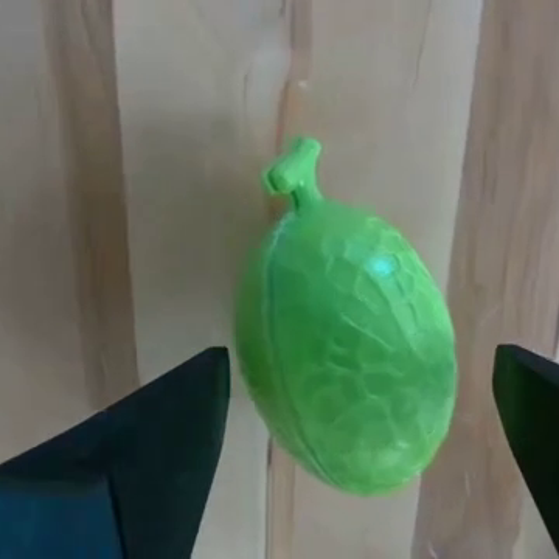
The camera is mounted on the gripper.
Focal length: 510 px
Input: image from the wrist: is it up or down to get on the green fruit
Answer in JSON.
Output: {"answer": "up"}
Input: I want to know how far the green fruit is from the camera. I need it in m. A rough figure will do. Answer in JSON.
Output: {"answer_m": 0.10}
